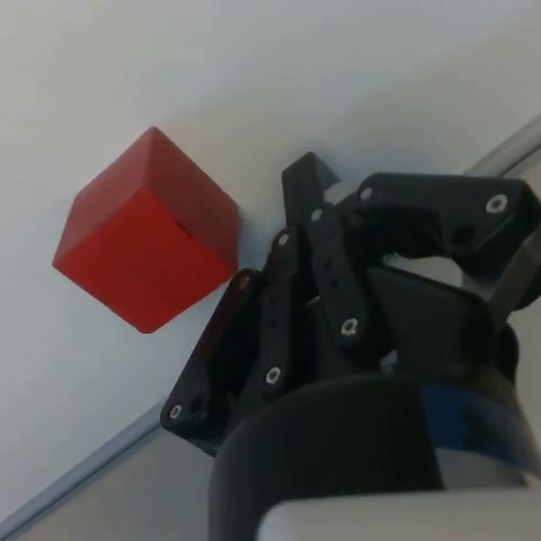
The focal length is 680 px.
The red cube located at 148,242 is approximately 67 mm in width.
